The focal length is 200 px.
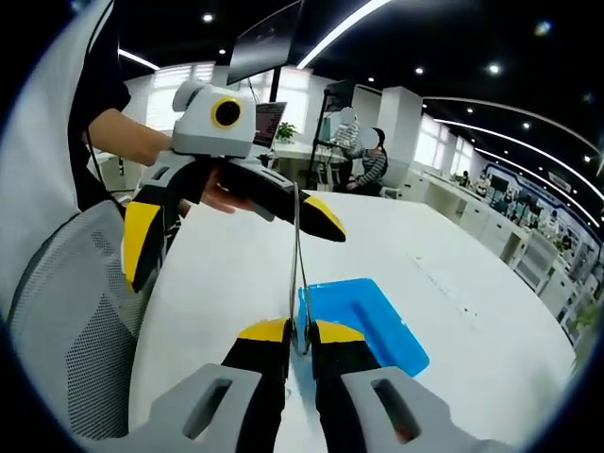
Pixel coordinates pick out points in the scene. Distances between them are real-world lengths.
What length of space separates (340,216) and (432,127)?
18.710 ft

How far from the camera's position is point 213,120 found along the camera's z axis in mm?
137

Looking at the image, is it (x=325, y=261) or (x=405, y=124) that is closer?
(x=325, y=261)

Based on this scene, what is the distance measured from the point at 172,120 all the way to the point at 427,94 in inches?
222.68

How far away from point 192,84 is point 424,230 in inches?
31.03

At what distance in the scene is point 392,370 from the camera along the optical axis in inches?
2.12

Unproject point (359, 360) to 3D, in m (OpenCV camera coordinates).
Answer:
(0.023, 0.053, 0.067)

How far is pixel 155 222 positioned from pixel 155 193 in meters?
0.024

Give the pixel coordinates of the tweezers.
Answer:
(297,255)

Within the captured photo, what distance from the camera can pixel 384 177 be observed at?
2238 millimetres

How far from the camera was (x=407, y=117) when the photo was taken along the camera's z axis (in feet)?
11.060

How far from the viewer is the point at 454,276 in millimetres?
413

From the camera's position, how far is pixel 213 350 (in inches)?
7.77

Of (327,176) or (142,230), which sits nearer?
(142,230)

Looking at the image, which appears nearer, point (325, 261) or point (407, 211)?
point (325, 261)

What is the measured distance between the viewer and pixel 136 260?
0.068 meters

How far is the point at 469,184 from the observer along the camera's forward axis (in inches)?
158.97

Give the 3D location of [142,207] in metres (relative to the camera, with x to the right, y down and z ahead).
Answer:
(-0.092, -0.014, 0.087)

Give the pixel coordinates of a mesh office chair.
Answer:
(71, 311)
